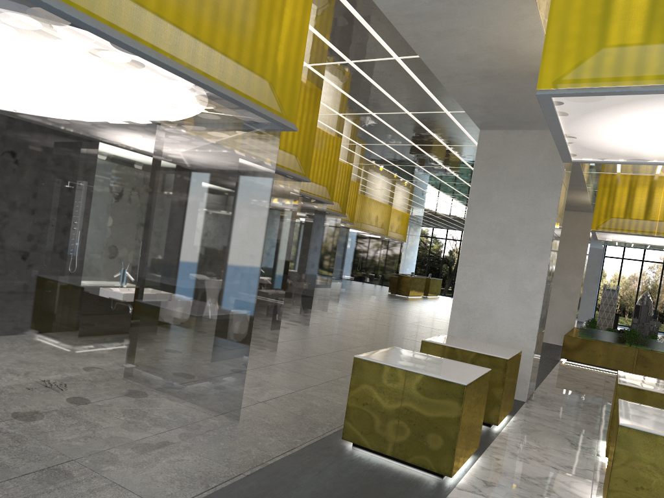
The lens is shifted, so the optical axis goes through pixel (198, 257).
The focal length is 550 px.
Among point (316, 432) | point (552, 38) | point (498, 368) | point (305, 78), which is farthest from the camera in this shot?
point (305, 78)

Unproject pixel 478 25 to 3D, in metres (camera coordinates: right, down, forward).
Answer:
(3.43, -2.83, 6.75)

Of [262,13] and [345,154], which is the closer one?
[262,13]

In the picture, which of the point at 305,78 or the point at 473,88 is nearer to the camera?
the point at 473,88

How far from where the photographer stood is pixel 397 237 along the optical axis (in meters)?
38.1

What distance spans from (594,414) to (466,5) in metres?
8.67

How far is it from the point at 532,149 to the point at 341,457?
811cm

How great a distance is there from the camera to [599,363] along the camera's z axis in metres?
16.8

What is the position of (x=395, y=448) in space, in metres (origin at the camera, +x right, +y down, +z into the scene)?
(2.30, 2.23, 6.46)

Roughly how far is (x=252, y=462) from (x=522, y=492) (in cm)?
309

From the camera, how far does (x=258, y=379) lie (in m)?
9.64

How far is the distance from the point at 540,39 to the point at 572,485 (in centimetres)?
547

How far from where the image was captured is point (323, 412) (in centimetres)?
825

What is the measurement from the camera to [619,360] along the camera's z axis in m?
16.5

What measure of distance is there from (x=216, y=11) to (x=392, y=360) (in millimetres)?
4526

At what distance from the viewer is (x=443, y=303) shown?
3804 centimetres

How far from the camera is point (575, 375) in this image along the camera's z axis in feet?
49.3

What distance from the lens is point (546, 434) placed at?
8.78m

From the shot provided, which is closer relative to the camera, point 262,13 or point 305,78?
point 262,13

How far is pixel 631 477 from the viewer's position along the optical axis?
5.16 meters

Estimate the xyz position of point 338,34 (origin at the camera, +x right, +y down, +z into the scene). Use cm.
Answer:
(231, -363, 901)

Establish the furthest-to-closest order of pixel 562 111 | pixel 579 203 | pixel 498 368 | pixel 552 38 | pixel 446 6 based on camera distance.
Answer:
1. pixel 579 203
2. pixel 498 368
3. pixel 446 6
4. pixel 562 111
5. pixel 552 38

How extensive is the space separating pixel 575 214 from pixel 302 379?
713 inches
